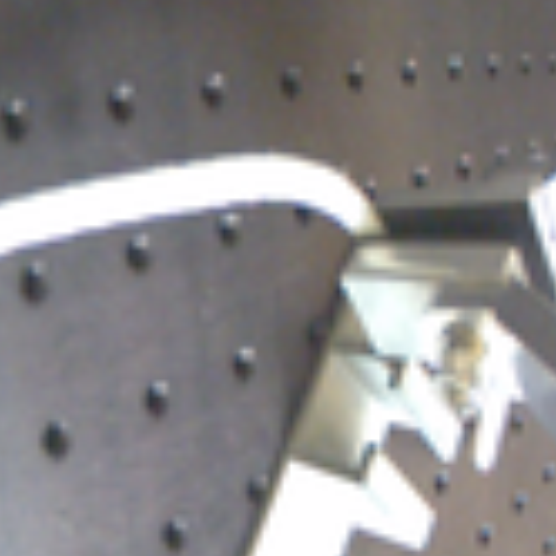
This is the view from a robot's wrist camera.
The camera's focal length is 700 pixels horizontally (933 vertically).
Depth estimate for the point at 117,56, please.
5.6 inches
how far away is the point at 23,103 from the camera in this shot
5.1 inches
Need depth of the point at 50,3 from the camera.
5.2 inches
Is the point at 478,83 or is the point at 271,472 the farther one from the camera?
the point at 478,83
